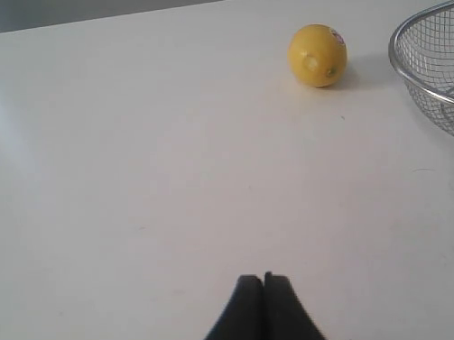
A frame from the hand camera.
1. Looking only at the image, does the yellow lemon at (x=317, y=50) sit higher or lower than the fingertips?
Higher.
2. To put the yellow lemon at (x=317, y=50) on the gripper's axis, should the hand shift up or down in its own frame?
Up.
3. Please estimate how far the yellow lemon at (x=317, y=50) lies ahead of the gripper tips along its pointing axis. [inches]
13.0 in.
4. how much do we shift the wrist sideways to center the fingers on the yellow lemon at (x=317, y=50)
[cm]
5.4 cm to the right.
